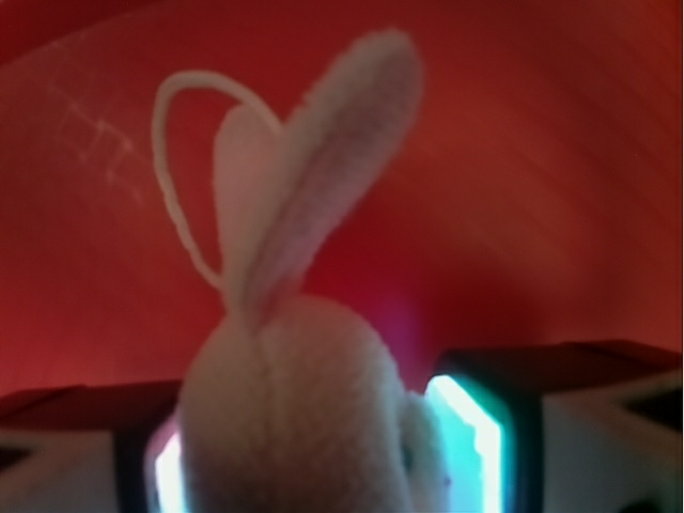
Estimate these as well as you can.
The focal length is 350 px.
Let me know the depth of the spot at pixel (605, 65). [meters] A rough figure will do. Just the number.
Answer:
0.07
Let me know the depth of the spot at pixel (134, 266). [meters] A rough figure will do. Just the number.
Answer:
0.08
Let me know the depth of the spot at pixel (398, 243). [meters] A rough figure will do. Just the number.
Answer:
0.08
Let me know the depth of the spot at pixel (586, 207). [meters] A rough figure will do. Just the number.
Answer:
0.07
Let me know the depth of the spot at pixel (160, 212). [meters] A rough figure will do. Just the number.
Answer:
0.08
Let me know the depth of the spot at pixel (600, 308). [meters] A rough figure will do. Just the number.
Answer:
0.07
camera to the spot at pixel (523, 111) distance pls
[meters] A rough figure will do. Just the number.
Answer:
0.07
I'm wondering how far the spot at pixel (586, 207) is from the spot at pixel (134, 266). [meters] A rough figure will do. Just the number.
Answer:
0.10
